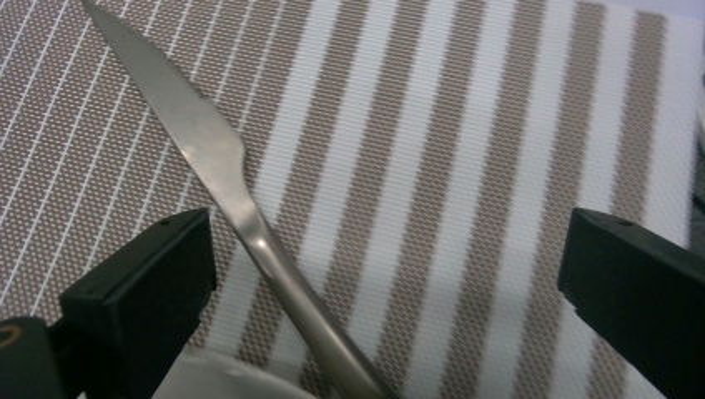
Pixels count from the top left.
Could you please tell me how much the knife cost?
I'm afraid I can't tell the knife's price from a photo.

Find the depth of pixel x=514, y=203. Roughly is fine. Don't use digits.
Five inches

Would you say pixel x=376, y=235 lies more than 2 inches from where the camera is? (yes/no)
Yes

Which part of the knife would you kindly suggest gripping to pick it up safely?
The handle, not the blade.

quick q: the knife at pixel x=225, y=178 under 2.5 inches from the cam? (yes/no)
No

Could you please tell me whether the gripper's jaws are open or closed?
They are open.

